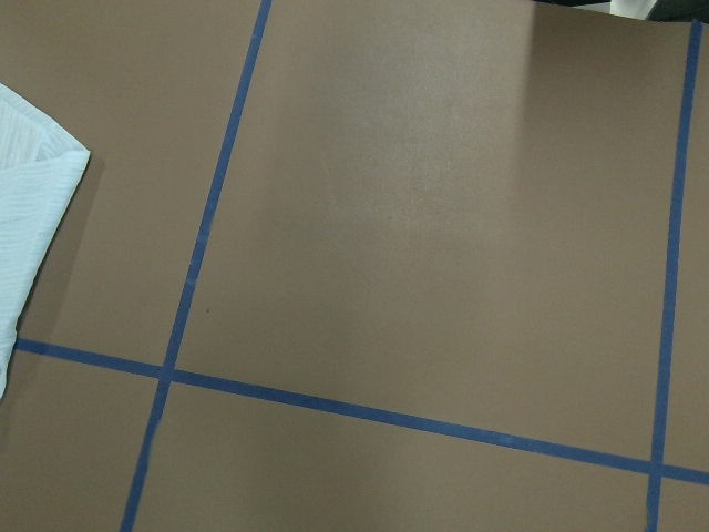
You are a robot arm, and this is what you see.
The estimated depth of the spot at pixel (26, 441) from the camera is 0.41 meters.
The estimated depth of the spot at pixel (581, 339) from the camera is 0.42 meters.
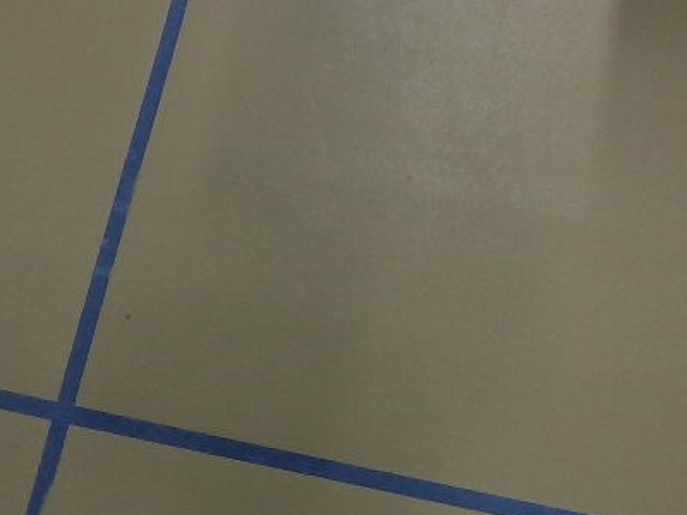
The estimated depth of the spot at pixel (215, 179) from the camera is 0.45 meters.
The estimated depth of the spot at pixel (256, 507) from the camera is 0.42 meters.
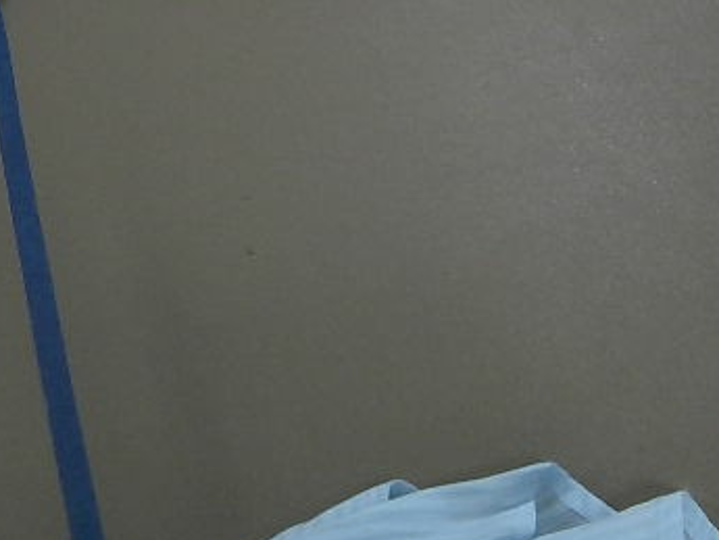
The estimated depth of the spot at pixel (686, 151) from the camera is 0.31 meters.
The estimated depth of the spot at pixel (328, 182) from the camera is 0.33 meters.
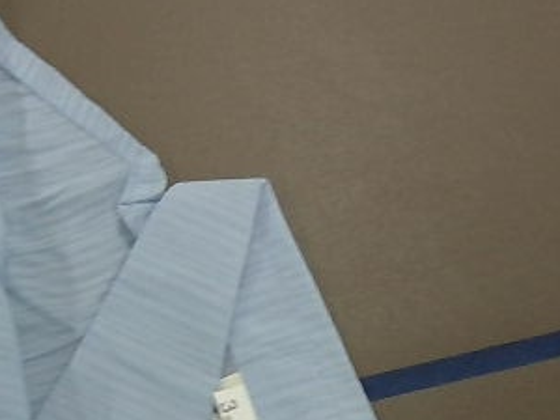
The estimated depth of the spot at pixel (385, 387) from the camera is 0.31 meters.
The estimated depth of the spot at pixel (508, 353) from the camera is 0.32 meters.
